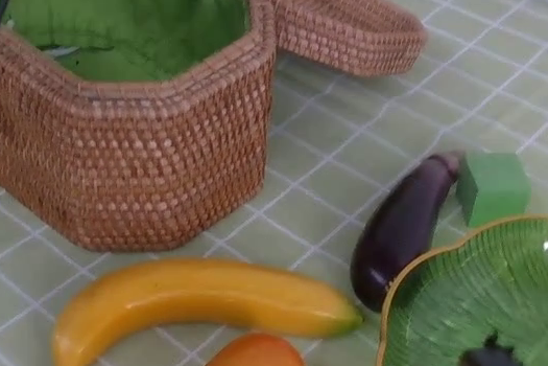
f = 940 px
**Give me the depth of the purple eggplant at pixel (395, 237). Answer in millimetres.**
574

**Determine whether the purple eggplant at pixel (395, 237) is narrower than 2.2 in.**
yep

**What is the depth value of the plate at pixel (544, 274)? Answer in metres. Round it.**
0.57

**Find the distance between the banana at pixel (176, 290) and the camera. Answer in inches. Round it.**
22

